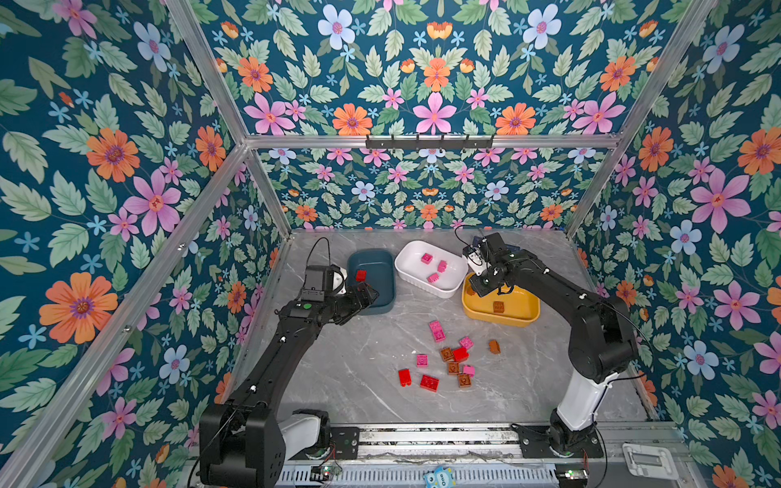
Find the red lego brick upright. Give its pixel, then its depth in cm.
(404, 375), 85.4 cm
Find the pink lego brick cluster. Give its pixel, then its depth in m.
(422, 360), 0.867 m
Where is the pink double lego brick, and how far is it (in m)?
(438, 333), 0.925 m
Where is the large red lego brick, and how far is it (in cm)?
(428, 383), 83.9 cm
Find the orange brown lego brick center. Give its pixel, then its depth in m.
(447, 354), 0.887 m
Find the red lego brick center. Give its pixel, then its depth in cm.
(460, 355), 87.9 cm
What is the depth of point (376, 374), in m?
0.865
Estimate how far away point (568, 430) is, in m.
0.643
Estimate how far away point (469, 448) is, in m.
0.748
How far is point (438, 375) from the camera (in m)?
0.865
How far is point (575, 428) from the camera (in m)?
0.625
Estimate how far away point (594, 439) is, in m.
0.749
